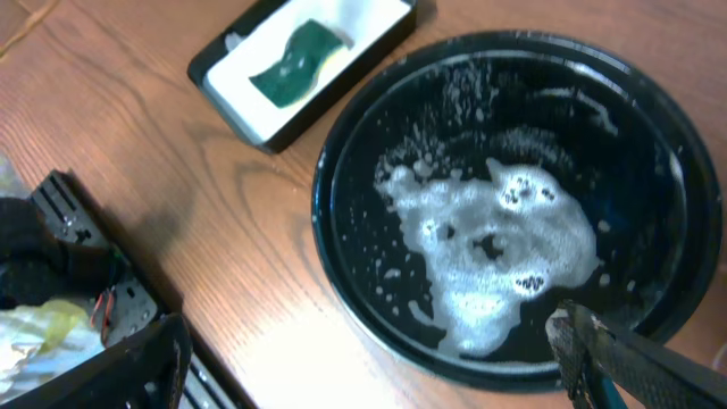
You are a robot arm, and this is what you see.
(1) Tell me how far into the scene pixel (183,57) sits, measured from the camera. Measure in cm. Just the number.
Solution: 55.7
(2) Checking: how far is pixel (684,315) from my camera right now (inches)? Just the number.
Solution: 11.3
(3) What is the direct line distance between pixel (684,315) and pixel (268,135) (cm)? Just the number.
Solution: 42.9
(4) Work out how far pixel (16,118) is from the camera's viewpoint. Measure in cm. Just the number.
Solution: 61.2
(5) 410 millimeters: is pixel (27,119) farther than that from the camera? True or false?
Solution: true
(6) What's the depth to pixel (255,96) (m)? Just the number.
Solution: 0.475
